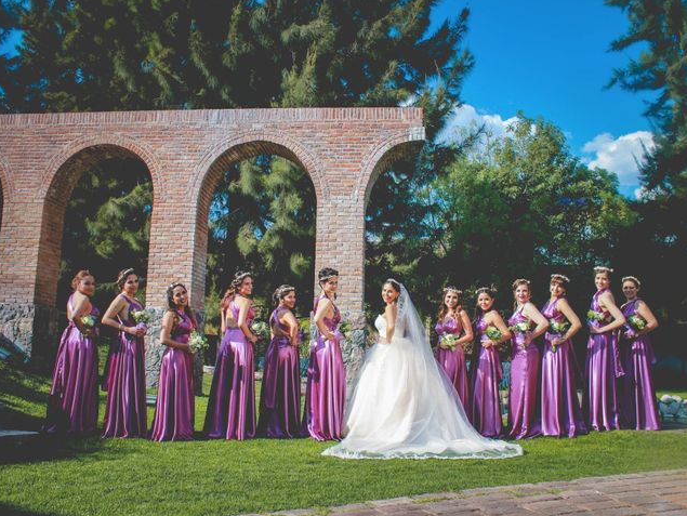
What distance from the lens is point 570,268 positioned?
24259mm

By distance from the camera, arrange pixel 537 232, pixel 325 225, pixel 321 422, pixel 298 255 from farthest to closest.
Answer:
pixel 537 232 > pixel 298 255 > pixel 325 225 > pixel 321 422

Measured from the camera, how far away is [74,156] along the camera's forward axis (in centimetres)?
1174

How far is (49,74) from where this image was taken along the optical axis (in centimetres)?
2155

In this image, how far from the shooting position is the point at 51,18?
2159 centimetres

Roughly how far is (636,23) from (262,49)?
14.2 meters

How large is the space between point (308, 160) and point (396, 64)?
27.5 ft

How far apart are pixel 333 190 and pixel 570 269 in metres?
16.2

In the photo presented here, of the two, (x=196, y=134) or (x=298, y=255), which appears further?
(x=298, y=255)

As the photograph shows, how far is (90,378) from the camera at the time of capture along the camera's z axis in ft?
22.8

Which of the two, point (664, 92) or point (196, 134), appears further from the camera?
point (664, 92)

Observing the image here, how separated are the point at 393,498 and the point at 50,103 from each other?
69.3 feet

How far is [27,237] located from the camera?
11.5 m

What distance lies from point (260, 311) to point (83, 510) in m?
14.8

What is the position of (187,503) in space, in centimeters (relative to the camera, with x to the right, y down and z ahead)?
(-108, 171, 399)

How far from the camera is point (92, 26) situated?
2073 cm

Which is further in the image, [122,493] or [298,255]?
[298,255]

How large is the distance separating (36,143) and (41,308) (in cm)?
341

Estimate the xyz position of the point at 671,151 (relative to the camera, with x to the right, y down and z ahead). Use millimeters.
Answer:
(10974, -3550, 19241)

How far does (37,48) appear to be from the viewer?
70.7 ft

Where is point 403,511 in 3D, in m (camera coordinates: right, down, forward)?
(0.39, 1.66, 3.78)

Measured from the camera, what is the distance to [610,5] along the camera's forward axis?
22.5 m

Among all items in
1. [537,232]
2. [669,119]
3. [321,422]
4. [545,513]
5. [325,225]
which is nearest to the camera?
[545,513]
